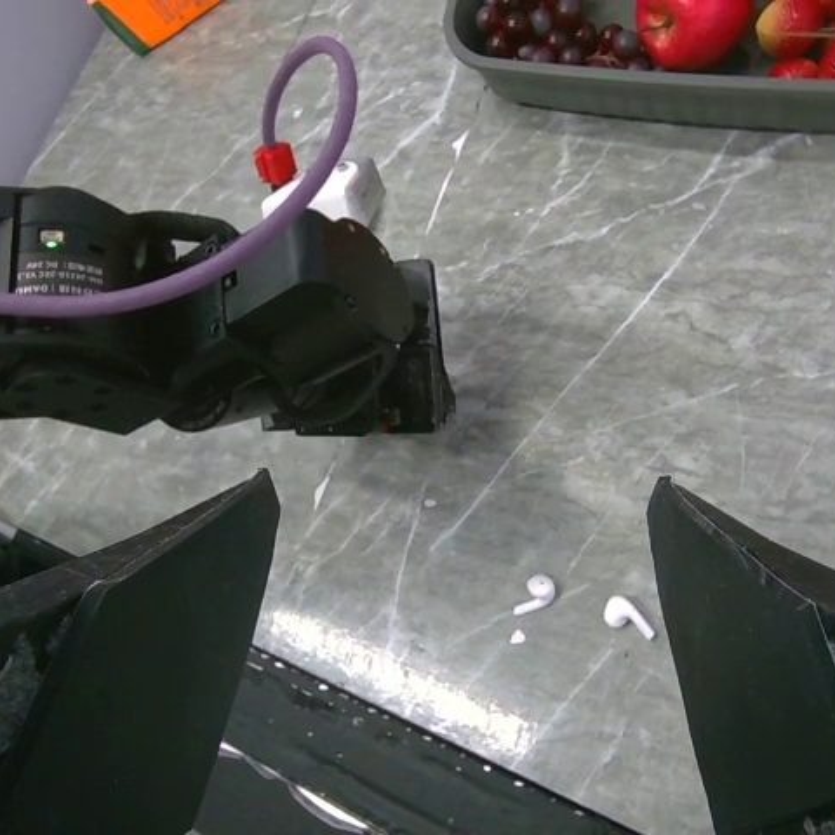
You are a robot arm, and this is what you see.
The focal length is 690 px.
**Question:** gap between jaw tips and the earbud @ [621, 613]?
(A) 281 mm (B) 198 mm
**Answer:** (A) 281 mm

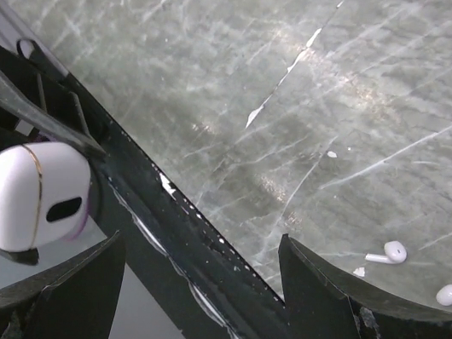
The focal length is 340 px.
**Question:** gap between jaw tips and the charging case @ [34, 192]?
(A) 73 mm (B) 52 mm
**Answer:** (A) 73 mm

